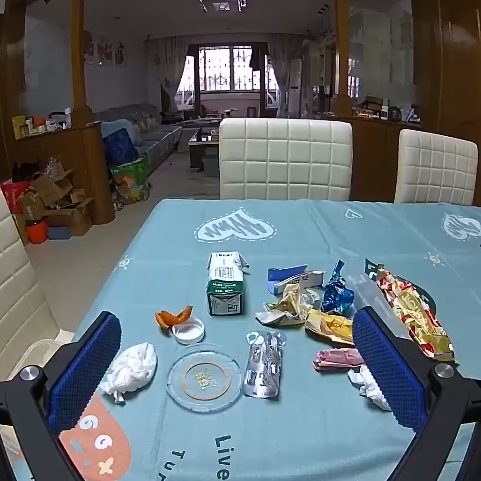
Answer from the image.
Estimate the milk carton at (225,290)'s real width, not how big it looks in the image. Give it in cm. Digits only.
4.8
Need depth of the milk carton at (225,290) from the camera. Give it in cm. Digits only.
36.9
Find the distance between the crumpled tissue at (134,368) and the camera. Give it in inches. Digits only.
10.8
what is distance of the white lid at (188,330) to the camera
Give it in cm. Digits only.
34.6
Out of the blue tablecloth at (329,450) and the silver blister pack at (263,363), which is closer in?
blue tablecloth
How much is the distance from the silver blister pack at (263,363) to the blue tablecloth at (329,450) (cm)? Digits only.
12.8
